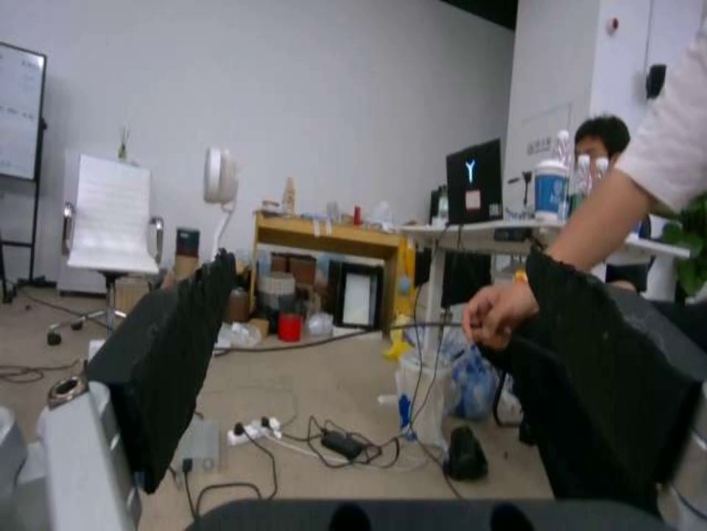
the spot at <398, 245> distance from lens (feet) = 12
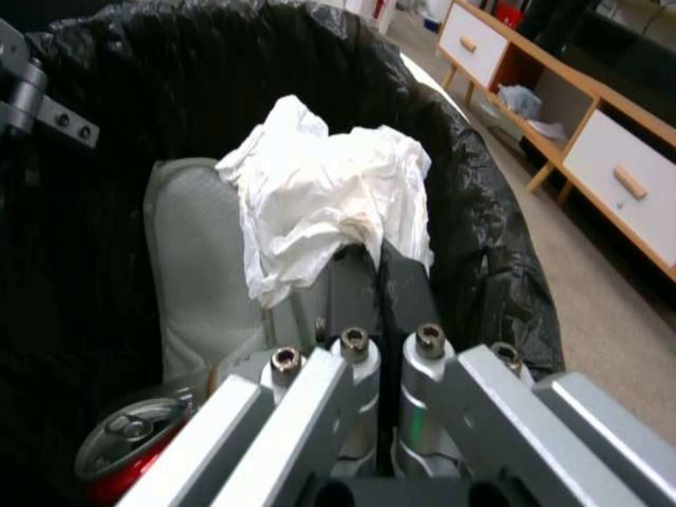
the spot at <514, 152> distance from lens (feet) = 6
